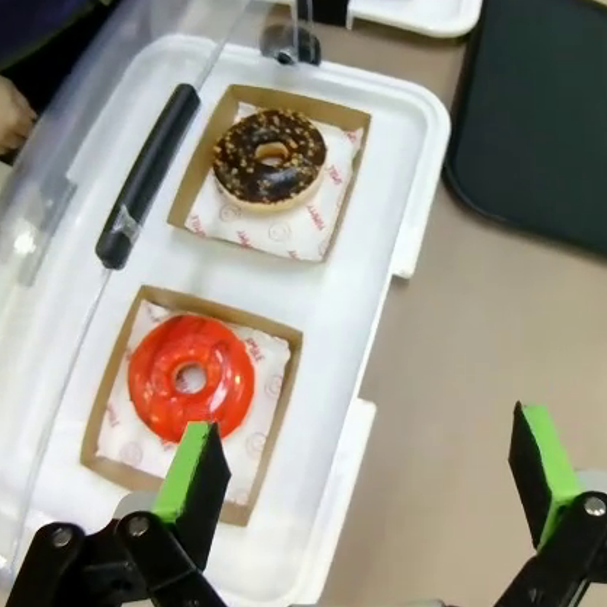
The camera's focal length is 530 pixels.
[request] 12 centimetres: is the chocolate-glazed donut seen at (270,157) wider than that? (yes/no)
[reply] No
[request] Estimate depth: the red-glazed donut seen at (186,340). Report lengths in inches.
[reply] It's 14.1 inches away.
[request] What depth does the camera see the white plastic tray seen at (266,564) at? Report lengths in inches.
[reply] I'd estimate 13.1 inches.
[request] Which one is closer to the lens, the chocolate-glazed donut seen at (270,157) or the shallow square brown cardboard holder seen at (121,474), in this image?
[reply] The shallow square brown cardboard holder is nearer.
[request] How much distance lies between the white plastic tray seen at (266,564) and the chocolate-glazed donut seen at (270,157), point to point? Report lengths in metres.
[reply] Straight line: 0.324 metres.
